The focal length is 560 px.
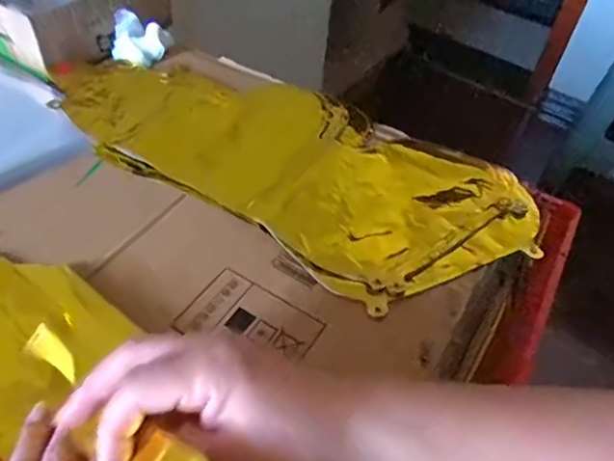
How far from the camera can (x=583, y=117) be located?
6.124ft

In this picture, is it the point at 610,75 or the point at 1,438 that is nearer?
the point at 1,438

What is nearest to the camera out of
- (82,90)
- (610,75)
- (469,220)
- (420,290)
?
(420,290)

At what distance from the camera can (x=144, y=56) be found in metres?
0.61

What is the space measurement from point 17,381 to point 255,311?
0.518 ft

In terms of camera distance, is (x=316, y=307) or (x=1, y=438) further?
(x=316, y=307)

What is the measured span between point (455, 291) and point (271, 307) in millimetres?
144

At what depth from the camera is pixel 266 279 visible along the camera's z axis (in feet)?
1.39

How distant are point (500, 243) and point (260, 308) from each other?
0.692 ft

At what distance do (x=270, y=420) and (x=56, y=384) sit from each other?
0.586 ft

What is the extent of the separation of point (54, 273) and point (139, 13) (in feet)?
1.15

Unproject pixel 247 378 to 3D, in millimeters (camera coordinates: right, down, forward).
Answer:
(-26, 65, 245)

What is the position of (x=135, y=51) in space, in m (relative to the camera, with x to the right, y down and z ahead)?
(-0.187, -0.195, 0.610)

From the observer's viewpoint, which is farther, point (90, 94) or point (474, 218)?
point (90, 94)

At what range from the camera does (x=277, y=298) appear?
0.41m

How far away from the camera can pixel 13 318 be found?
379 millimetres

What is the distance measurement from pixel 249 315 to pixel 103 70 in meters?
0.34

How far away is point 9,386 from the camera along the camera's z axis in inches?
13.75

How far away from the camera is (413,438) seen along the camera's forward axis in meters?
0.26

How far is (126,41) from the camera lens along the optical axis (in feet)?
2.00

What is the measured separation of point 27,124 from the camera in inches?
21.39

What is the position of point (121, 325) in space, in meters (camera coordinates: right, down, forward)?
(-0.122, 0.063, 0.369)

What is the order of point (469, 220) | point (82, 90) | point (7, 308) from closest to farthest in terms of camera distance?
1. point (7, 308)
2. point (469, 220)
3. point (82, 90)
